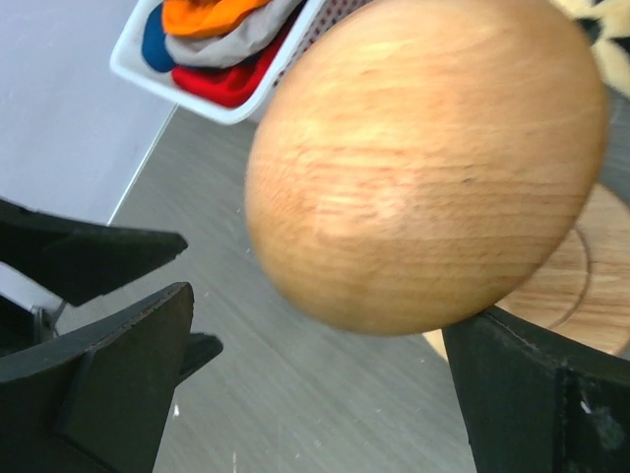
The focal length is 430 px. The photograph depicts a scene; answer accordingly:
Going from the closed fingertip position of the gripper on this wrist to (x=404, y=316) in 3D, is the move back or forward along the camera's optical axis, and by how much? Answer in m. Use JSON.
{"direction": "back", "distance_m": 0.045}

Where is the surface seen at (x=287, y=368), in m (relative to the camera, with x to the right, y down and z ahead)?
(-0.025, 0.122, 0.393)

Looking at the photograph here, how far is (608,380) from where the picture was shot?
6.3 centimetres

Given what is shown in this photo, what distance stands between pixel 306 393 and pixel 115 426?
0.30m

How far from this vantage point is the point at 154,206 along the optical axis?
60.8 centimetres

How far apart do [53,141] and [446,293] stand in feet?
2.33

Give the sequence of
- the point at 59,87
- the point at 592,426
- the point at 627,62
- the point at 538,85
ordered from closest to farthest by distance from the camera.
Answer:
the point at 592,426, the point at 538,85, the point at 627,62, the point at 59,87

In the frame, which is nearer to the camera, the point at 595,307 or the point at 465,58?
the point at 465,58

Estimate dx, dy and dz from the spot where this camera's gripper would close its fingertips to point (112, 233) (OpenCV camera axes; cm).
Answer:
(-10.8, -2.2, 8.2)

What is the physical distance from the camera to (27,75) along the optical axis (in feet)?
1.94

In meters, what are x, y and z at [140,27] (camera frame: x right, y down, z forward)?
(-0.237, -0.284, 0.581)

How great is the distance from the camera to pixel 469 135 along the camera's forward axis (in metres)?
0.09

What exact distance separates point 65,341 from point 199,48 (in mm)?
417

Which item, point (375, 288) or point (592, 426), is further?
point (375, 288)

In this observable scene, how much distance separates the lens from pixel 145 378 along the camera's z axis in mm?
111

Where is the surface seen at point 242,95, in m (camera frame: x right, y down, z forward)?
(-0.072, -0.140, 0.425)

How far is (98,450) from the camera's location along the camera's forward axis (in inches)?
3.48

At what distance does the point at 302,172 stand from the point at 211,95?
377 mm

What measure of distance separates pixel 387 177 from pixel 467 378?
2.63 inches

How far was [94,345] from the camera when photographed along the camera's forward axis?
0.09 metres

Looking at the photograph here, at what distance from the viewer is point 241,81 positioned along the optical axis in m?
0.44

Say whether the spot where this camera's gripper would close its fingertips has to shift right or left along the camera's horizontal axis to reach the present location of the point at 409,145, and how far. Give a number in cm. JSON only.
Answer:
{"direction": "right", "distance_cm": 2.1}

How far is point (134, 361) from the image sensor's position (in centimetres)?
10.5

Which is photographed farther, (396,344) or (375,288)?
(396,344)

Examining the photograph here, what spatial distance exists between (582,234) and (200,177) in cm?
44.2

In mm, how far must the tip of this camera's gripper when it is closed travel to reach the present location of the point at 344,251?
53

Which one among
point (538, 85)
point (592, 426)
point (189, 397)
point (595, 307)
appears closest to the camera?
point (592, 426)
